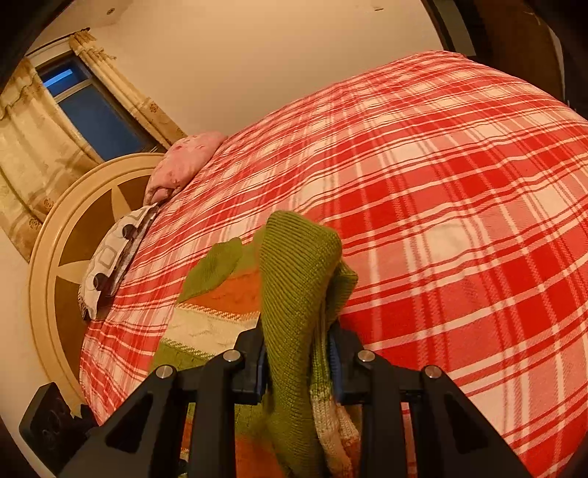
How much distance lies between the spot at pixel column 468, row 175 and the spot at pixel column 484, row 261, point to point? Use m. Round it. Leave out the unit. 0.12
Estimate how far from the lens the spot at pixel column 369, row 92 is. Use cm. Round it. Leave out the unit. 56
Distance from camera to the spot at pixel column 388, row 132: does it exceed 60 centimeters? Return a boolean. false
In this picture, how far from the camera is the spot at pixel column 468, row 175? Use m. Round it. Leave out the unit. 0.21
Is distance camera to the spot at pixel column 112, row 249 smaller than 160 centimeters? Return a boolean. true
